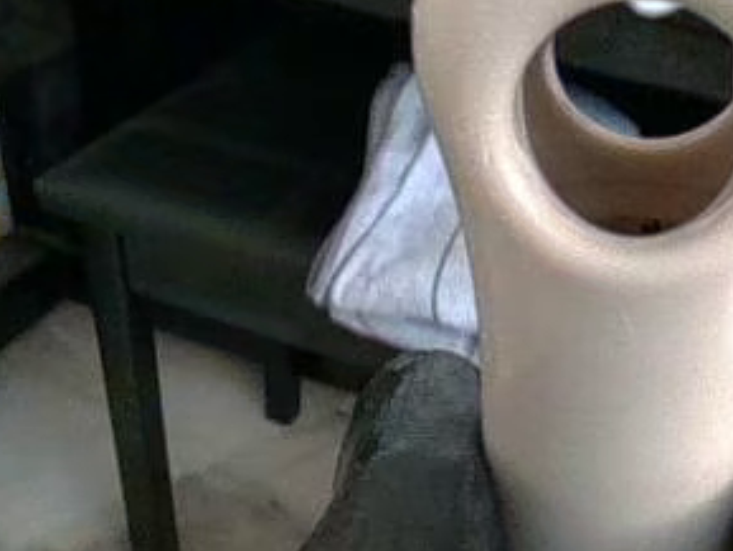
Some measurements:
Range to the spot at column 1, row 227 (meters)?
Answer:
Approximately 1.389 meters.
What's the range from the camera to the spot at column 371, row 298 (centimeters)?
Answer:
It's roughly 65.6 centimeters from the lens.
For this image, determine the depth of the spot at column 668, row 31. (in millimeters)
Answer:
Close to 603 millimeters.
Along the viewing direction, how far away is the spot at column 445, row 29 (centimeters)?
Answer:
Approximately 6.4 centimeters.
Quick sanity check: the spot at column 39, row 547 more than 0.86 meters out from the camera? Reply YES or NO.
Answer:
YES
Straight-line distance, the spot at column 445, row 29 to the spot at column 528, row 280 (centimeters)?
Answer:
Roughly 1.6 centimeters.
